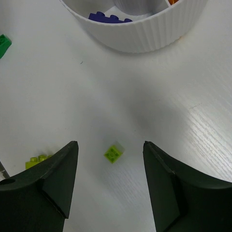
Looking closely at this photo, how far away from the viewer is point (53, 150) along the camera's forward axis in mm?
268

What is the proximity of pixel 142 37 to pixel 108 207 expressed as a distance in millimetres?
205

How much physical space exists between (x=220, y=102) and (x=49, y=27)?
0.25 metres

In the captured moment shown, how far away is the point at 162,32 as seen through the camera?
16.4 cm

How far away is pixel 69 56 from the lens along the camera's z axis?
264 millimetres

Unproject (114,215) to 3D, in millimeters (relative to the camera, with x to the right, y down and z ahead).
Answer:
(-2, 128, 241)

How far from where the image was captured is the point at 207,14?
0.707ft

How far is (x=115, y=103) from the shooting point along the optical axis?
0.24 meters

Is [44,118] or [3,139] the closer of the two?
[44,118]

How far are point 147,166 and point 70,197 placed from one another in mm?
55

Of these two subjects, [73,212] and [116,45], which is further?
[73,212]

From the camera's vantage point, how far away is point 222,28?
211 mm

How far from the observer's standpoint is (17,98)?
11.32 inches

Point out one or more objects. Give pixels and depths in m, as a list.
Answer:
- dark purple brick (110, 18): 0.185 m
- small lime plastic brick (113, 153): 0.233 m

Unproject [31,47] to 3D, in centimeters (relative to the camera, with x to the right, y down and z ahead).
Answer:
(-12.6, -10.3, 28.2)

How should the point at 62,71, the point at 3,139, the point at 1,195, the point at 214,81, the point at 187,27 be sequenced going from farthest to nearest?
the point at 3,139
the point at 62,71
the point at 214,81
the point at 187,27
the point at 1,195

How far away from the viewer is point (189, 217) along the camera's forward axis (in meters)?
0.06

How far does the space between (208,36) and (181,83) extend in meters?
0.06
